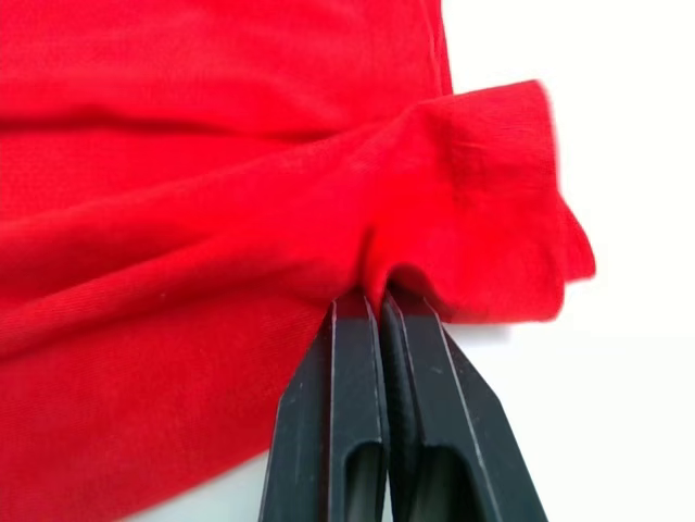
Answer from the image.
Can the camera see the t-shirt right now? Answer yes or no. Yes
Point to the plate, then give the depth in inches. There isn't a plate in this view.
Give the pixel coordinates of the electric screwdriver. I don't see the electric screwdriver anywhere in the frame.
